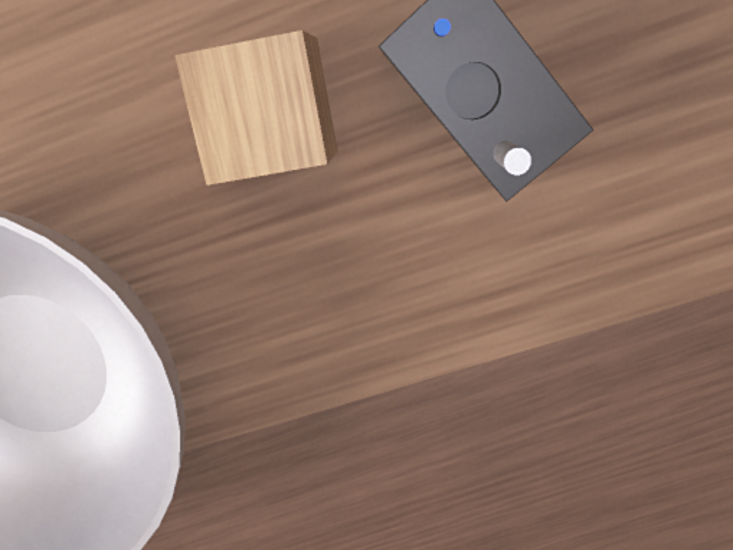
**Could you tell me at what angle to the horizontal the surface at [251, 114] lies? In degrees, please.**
0

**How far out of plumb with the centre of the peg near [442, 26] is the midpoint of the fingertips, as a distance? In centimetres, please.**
11.1

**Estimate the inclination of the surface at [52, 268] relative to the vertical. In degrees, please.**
56

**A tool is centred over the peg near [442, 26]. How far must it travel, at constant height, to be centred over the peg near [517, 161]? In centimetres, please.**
4.8

